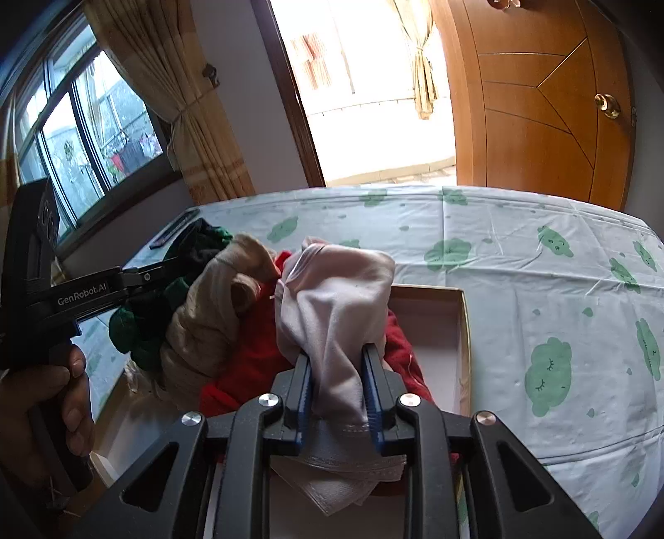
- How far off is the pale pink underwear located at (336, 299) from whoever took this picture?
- 10.9 cm
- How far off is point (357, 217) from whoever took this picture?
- 32.5 cm
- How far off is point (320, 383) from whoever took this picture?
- 9.1 cm
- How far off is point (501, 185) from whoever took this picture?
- 76.9 cm
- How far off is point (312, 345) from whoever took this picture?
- 9.9 cm
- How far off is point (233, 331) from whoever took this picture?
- 13.8 cm
